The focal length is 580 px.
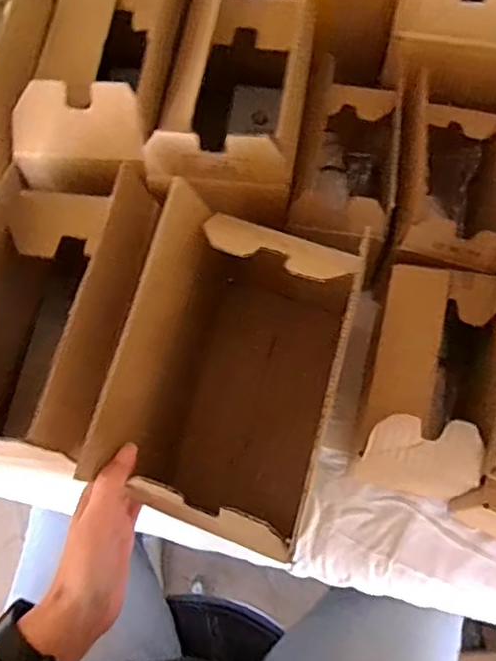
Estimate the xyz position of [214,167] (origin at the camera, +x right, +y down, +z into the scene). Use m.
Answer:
(-0.029, -0.138, 0.488)

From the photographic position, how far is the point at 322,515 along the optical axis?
1.843ft

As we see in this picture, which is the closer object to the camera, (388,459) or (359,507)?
(388,459)

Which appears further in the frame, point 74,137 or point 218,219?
point 74,137

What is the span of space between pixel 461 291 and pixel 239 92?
0.368 meters

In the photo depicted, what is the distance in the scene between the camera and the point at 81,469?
1.232 feet

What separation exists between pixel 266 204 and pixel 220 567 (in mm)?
878

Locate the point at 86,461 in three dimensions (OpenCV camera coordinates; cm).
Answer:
(-10.5, 8.5, 37.7)

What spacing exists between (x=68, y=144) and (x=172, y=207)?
7.45 inches

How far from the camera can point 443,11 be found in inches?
20.88

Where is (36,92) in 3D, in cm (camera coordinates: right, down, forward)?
(-19.4, -21.8, 51.8)

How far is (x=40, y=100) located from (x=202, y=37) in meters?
0.159

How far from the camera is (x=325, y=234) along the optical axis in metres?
0.541

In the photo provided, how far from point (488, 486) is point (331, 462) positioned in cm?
15.4

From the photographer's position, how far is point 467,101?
56.8 cm

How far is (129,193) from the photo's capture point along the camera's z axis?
1.476 ft

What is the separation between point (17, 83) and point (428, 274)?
413 mm

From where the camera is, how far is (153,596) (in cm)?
66.3

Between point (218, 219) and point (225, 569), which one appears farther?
point (225, 569)

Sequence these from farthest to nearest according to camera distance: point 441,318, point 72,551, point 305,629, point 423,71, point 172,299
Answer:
point 305,629 > point 423,71 > point 441,318 > point 172,299 > point 72,551

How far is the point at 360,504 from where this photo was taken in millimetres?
568

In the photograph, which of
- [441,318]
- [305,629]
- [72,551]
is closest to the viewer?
[72,551]

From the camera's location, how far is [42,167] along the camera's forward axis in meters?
0.548
